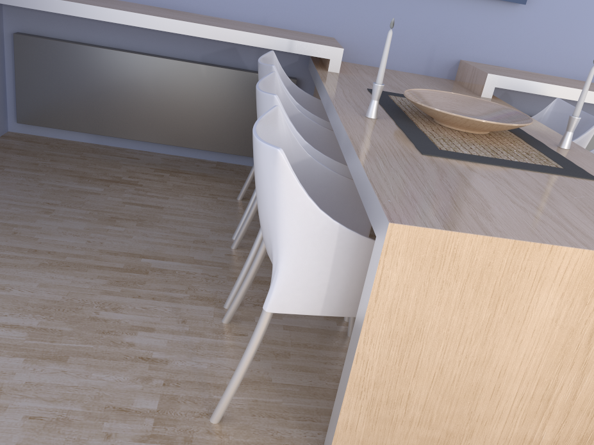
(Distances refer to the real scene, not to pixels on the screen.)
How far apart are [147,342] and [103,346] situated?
13 centimetres

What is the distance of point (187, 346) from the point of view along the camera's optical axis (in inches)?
72.7

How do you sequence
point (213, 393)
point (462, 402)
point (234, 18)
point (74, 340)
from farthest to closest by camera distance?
point (234, 18) > point (74, 340) > point (213, 393) > point (462, 402)

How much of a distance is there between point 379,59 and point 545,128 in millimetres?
1185

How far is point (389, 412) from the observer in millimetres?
1406

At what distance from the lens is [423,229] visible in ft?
3.94

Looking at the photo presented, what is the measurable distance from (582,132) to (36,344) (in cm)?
251

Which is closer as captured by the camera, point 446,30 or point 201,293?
point 201,293

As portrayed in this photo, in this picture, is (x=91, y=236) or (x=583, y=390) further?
(x=91, y=236)

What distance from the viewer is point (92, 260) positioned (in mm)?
2234

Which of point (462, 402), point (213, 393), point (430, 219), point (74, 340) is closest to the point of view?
point (430, 219)

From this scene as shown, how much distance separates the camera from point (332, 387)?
70.0 inches

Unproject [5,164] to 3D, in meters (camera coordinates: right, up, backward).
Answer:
(-1.51, 0.30, -2.95)

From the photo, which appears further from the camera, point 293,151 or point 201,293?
point 201,293

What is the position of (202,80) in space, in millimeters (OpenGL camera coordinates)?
(-542, 813, -3263)

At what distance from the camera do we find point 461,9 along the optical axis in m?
3.25

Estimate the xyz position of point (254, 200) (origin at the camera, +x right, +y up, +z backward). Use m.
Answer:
(-0.18, 0.09, -2.42)

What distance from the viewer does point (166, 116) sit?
11.0 feet

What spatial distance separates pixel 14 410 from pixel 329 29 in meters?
2.56

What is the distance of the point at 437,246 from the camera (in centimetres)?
122

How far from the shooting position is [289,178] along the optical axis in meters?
1.31

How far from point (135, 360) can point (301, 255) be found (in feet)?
2.32

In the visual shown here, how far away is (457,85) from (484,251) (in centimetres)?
224
